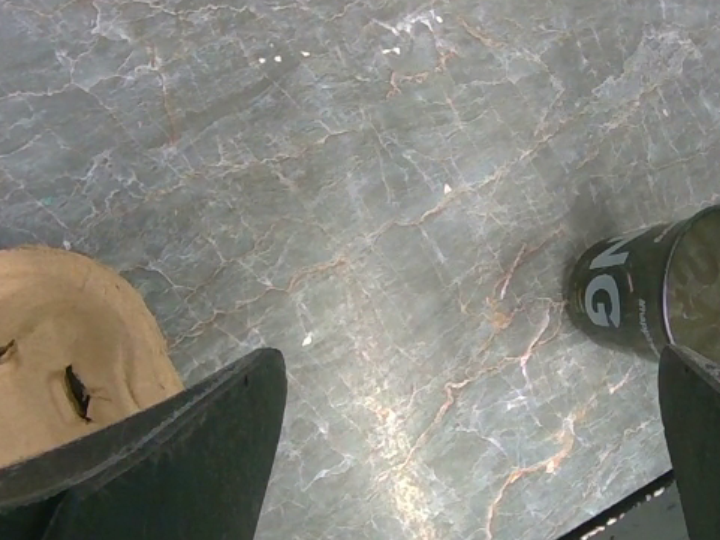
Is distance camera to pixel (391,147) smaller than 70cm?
yes

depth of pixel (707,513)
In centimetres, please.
10.6cm

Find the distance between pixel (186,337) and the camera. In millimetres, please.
300mm

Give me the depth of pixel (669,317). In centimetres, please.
27.4cm

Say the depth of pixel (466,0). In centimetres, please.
34.6cm

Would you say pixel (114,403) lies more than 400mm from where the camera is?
no

